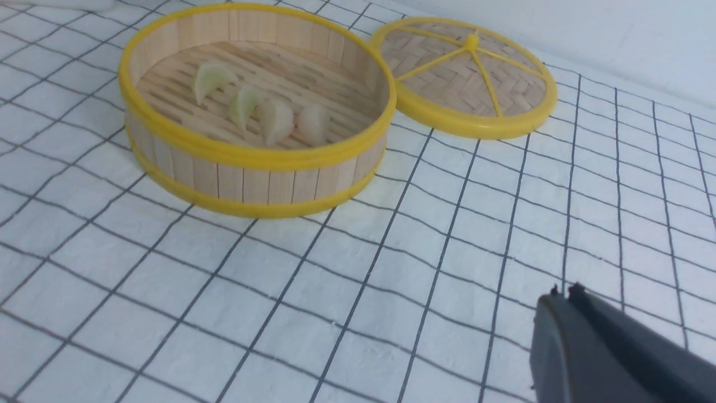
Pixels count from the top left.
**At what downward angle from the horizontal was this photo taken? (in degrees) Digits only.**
42

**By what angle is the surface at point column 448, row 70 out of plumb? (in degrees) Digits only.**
86

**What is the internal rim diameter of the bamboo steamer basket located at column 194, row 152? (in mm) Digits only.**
212

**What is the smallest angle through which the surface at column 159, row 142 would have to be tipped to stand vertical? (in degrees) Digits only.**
5

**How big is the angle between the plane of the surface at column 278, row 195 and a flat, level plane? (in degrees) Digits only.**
88

